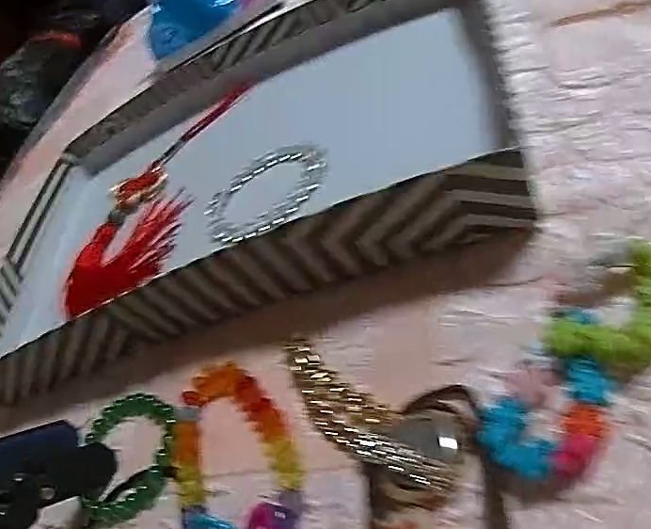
Q1. How far from the camera would you say pixel (365, 408) is? Answer in meters. Roughly is fine.
A1. about 0.18 m

Q2. For pixel (115, 16) and pixel (67, 184), which is farther from the camera?
A2. pixel (115, 16)

Q3. Identify the one closer to the camera: pixel (263, 527) or pixel (247, 133).
A3. pixel (263, 527)

Q4. Which sits closer to the camera, pixel (442, 323) or pixel (272, 82), in this frame?
A4. pixel (442, 323)

